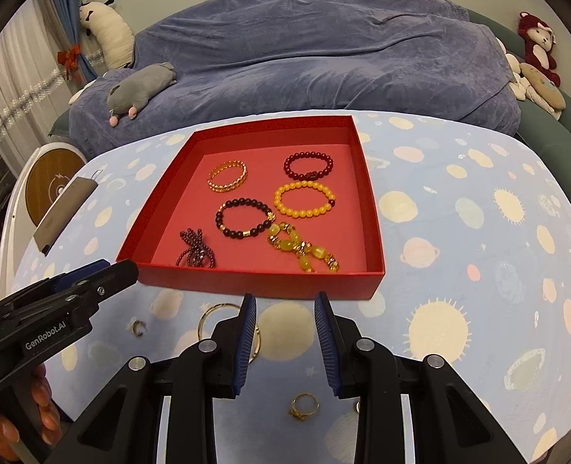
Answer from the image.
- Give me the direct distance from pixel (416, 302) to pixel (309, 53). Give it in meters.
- 1.182 metres.
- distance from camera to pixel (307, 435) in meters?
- 0.130 metres.
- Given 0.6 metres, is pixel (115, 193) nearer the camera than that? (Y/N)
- Y.
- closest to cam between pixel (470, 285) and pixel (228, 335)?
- Pixel (228, 335).
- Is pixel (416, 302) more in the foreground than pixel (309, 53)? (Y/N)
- Y.
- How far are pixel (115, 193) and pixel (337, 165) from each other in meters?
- 0.399 metres.
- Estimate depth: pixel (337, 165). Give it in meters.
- 0.302 metres.
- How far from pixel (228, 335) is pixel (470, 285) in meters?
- 0.226 metres.
